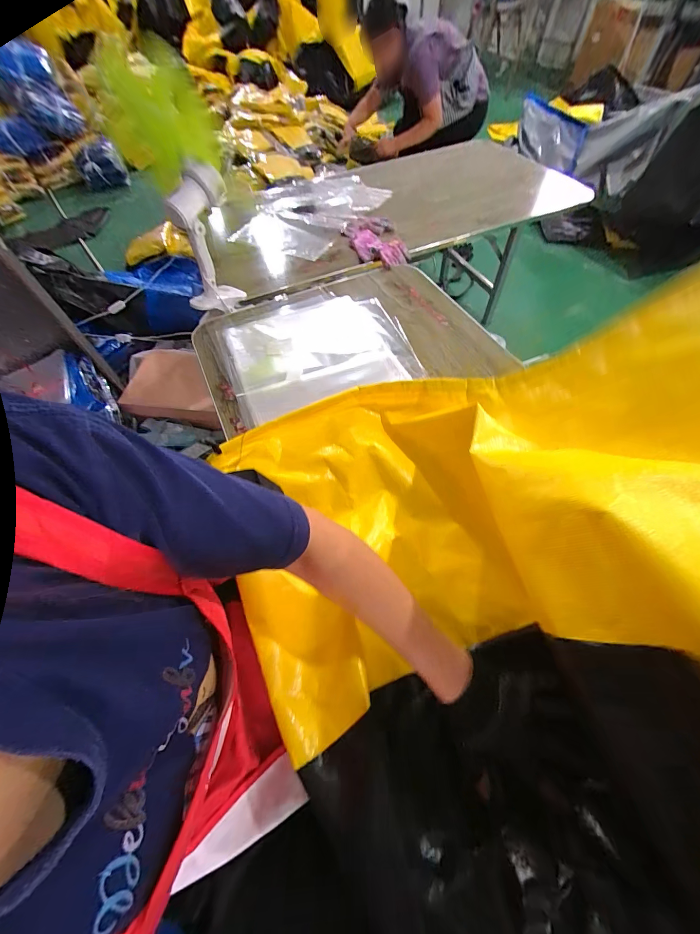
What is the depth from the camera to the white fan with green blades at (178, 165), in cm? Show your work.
Opposite edges: (105, 36), (241, 302)
True size parallel to the image plane: about 60.9 cm
Size in the image = sqrt((241 - 105)^2 + (302 - 36)^2) = 299 px
Focal length: about 340 px
Distance from the camera = focal length * true size / size in the image = 340 * 60.9 / 299 = 69.3 cm
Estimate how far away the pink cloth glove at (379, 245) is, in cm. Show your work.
Opposite edges: (344, 225), (408, 261)
True size parallel to the image plane: about 20.6 cm
Size in the image = sqrt((408 - 344)^2 + (261 - 225)^2) = 73 px
Distance from the camera = focal length * true size / size in the image = 340 * 20.6 / 73 = 95.9 cm
